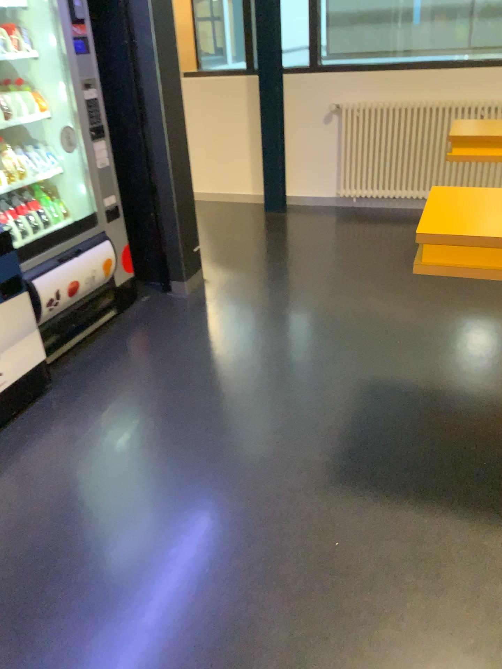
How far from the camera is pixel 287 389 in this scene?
2451mm

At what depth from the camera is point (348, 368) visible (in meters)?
2.57

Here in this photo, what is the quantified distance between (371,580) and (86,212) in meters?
2.26

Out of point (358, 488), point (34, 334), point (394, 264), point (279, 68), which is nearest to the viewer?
point (358, 488)

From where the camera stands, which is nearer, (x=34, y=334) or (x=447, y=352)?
(x=34, y=334)

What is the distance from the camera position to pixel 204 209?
4.87 metres

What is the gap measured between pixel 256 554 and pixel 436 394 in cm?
108

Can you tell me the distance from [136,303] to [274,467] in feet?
5.50

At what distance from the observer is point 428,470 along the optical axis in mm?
1952

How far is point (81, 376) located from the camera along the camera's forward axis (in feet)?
8.65

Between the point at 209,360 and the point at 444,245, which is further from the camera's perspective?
the point at 209,360

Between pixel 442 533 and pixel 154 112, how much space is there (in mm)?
2477

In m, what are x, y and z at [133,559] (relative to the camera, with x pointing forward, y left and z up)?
(1.70, 0.35, -0.71)

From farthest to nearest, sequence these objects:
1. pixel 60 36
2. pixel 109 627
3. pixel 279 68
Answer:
pixel 279 68 > pixel 60 36 > pixel 109 627

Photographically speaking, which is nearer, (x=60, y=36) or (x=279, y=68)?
(x=60, y=36)

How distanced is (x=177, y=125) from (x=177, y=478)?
202 cm

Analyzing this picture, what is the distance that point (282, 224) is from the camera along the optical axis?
4477mm

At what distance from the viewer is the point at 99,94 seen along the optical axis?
2.84 metres

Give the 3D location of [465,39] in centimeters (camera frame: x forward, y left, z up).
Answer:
(416, -161, 215)

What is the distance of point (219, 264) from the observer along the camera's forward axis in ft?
12.3

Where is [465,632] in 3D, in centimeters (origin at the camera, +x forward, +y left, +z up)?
(144, -56, -79)

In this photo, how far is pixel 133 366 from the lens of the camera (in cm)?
269

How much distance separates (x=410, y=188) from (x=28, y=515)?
3819 millimetres
